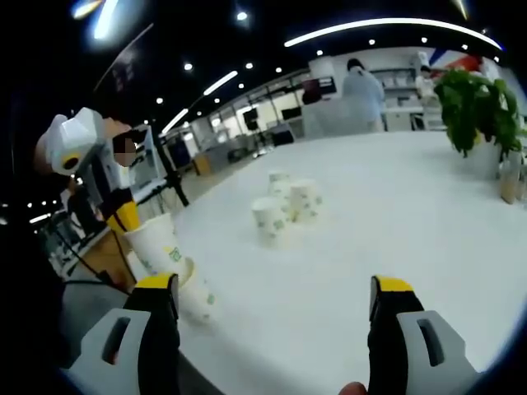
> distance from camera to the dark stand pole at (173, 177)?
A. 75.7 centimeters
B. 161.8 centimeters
A. 75.7 centimeters
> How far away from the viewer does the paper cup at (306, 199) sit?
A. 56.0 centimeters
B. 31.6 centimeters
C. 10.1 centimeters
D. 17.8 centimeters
B. 31.6 centimeters
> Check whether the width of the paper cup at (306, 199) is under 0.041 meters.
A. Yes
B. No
B. No
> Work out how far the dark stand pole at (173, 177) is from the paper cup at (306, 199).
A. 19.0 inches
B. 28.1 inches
B. 28.1 inches
